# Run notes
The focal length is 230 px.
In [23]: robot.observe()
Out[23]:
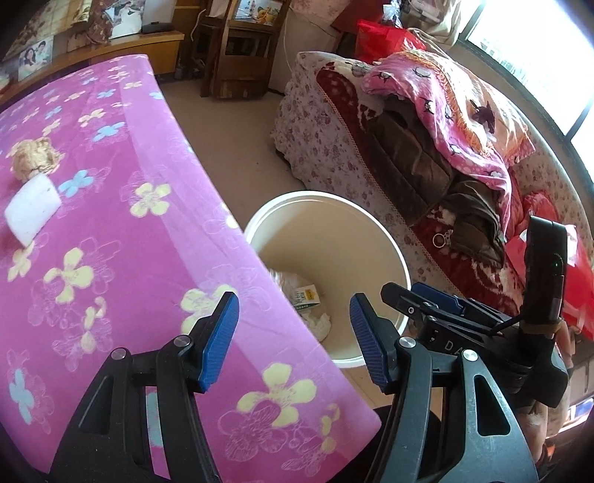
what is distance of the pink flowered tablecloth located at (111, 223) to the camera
13.9 cm
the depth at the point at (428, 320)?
11.5 cm
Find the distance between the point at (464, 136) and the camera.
46.1 cm
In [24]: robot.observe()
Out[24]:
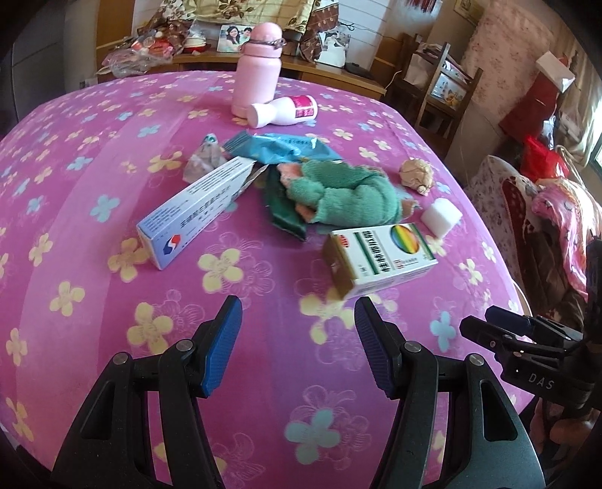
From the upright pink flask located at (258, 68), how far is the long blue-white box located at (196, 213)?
25.9 cm
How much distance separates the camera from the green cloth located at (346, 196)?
19.9 cm
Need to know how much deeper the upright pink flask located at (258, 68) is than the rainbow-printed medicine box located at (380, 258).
8.2 cm
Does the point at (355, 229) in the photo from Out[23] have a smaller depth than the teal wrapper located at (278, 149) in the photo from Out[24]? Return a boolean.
false
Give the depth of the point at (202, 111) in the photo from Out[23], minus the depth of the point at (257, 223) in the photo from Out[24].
79.7 cm
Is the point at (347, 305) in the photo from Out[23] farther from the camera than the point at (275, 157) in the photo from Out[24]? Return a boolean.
true
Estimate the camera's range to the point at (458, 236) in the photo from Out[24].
28.0 cm
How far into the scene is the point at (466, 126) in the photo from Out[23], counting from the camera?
44.4 cm
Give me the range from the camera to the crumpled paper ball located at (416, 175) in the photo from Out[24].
29.0 cm
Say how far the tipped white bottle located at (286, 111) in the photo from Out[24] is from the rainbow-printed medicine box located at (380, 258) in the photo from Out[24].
26.3 cm
